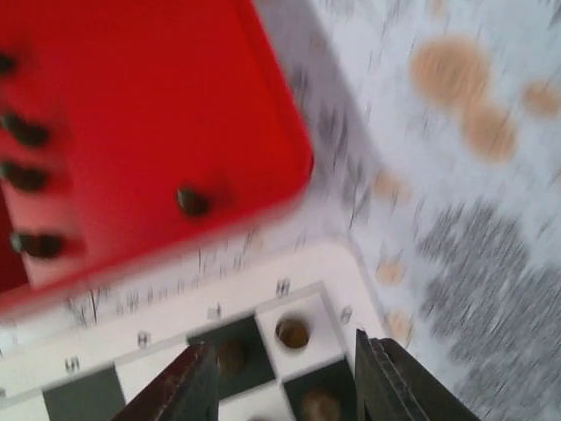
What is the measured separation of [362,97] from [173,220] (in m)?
0.125

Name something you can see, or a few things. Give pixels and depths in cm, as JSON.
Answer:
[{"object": "red tray", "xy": [260, 119], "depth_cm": 23.5}]

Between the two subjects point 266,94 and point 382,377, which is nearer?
point 382,377

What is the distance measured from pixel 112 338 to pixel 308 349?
9.9 centimetres

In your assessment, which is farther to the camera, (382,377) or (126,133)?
(126,133)

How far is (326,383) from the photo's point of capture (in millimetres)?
214

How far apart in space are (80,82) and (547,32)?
273 mm

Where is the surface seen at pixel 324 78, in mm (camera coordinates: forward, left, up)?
(244, -25, 75)

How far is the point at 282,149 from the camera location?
23.3cm

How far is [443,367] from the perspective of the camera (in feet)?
0.715

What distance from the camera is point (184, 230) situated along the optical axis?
224mm

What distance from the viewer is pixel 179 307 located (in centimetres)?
21.9

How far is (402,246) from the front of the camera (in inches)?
8.98

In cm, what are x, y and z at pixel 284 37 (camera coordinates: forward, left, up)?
(24.8, -0.2, 10.0)

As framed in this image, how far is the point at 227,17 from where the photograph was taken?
9.67 inches

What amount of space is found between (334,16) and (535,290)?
0.623 ft

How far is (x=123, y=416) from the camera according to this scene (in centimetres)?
6.2

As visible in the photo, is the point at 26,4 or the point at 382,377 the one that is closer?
the point at 382,377
